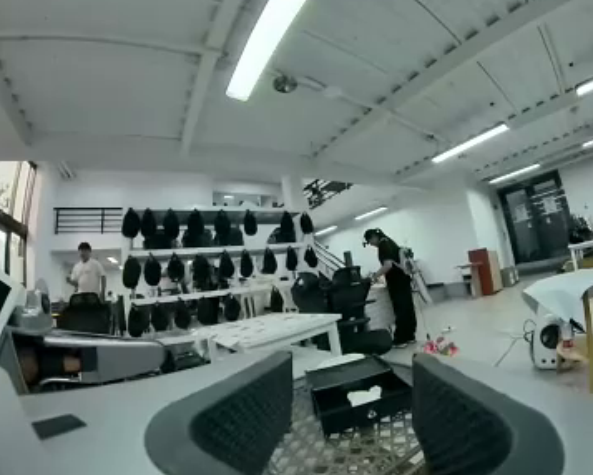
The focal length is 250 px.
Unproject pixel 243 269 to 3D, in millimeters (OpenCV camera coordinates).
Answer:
(-537, 323, 2559)

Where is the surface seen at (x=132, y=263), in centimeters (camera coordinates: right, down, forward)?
(-147.6, 22.7, 214.4)

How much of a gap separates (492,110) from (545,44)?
132.0 centimetres

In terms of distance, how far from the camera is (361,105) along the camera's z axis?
2.719 metres

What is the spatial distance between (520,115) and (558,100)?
61.8 cm

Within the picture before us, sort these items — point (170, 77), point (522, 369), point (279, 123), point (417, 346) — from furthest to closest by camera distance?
point (279, 123) → point (417, 346) → point (170, 77) → point (522, 369)

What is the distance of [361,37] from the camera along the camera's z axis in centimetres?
176.7

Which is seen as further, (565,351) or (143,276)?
(143,276)

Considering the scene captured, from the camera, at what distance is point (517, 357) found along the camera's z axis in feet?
5.006

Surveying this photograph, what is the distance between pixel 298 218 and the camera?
3.145 meters

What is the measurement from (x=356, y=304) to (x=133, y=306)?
199.3cm

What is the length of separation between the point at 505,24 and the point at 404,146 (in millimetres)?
2536

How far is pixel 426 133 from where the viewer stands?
11.008 feet

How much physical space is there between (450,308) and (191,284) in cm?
402.9

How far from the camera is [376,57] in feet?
6.529

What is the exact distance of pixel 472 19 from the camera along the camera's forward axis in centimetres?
140.3

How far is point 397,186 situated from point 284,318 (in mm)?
4162

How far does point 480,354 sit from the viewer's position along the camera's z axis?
6.102 ft

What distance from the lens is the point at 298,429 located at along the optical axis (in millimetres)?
574

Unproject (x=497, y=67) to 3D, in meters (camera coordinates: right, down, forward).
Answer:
(2.098, -1.897, 1.885)

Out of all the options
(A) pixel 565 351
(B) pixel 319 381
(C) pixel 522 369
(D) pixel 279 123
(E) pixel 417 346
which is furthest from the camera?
(D) pixel 279 123

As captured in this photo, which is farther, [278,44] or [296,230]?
[296,230]

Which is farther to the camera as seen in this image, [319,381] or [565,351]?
[565,351]
